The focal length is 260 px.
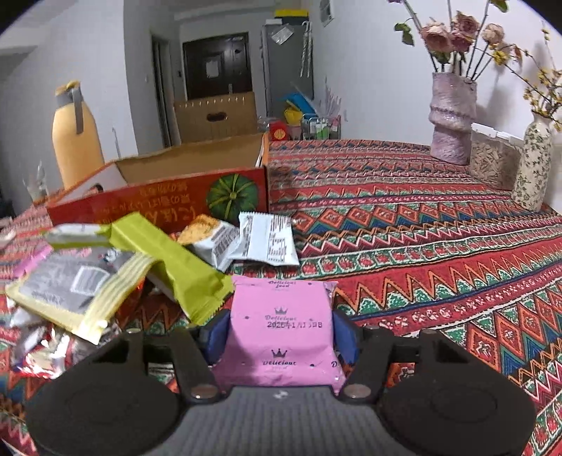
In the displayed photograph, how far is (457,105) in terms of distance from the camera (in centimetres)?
44.6

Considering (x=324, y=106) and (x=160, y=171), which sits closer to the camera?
(x=160, y=171)

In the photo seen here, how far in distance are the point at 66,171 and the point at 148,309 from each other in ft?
1.98

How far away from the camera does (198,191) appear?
0.27 m

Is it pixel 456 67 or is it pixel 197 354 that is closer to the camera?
pixel 197 354

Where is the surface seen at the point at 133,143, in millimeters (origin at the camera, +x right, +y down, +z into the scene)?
(-1609, -1188, 2321)

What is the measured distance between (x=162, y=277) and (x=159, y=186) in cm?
12.2

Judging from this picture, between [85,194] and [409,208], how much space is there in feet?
1.69

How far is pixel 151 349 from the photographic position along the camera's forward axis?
0.08 meters

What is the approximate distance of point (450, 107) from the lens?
46.1 cm

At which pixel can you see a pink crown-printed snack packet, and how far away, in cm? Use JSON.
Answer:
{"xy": [281, 330], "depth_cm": 12.6}

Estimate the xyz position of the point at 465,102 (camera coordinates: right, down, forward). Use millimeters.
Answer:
(441, -363, 434)

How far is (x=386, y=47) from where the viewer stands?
89.8cm

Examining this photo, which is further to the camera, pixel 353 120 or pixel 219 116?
pixel 353 120

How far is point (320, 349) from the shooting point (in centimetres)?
12.0

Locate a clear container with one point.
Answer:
(494, 158)

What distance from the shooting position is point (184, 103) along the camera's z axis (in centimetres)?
101.8

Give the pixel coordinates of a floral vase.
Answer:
[534,165]

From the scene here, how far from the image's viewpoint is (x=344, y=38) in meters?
1.35

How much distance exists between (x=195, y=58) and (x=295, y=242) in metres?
4.93
